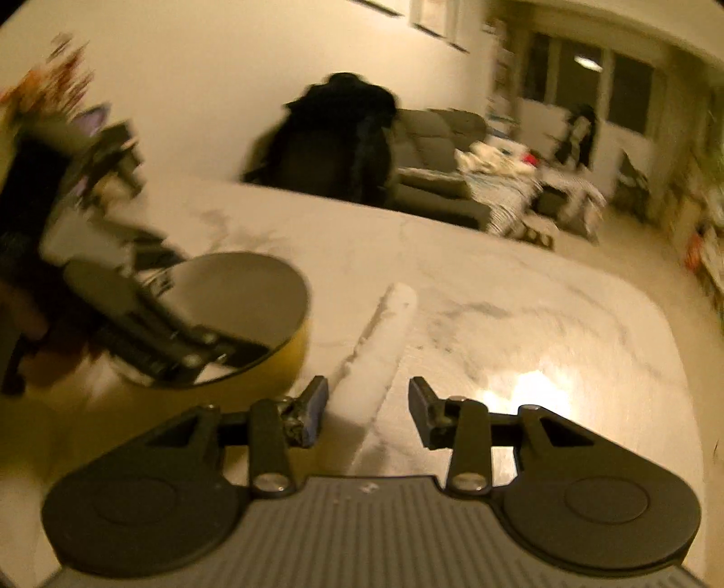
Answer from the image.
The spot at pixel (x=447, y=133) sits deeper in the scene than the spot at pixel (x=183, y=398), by 205.5 cm.
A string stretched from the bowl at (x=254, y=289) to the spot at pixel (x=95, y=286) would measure 11.1 cm.
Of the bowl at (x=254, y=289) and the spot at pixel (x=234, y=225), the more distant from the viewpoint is the spot at pixel (x=234, y=225).
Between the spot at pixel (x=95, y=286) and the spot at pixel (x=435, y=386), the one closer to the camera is the spot at pixel (x=95, y=286).
